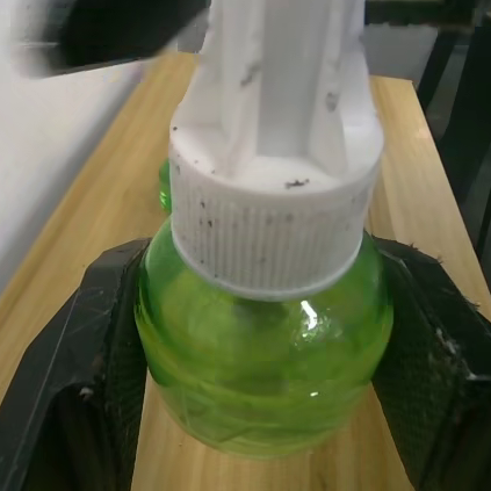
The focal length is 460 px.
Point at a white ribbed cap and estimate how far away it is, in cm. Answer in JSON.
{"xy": [278, 134], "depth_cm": 5.6}
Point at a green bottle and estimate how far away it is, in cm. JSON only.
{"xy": [265, 311], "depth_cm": 6.3}
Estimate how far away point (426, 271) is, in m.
0.07
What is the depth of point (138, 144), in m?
0.40
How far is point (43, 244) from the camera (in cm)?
31.0
